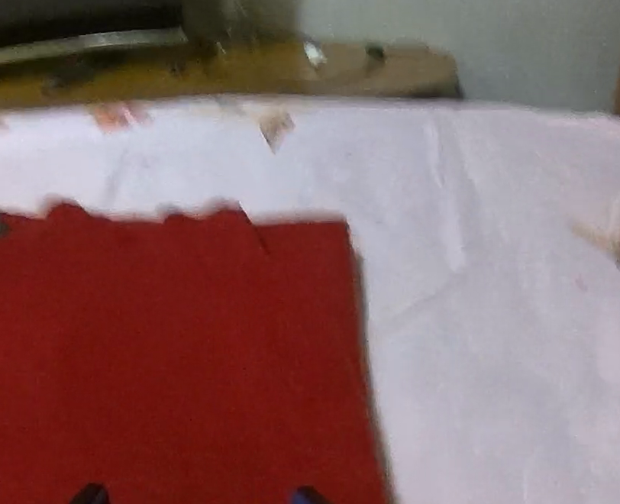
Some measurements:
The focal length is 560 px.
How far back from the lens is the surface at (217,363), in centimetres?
21.3
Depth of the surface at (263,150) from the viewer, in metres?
0.430
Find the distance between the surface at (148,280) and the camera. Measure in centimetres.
25.5
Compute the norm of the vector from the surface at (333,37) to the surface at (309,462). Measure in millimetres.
1086
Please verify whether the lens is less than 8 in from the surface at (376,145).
no
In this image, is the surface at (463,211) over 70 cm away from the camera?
no
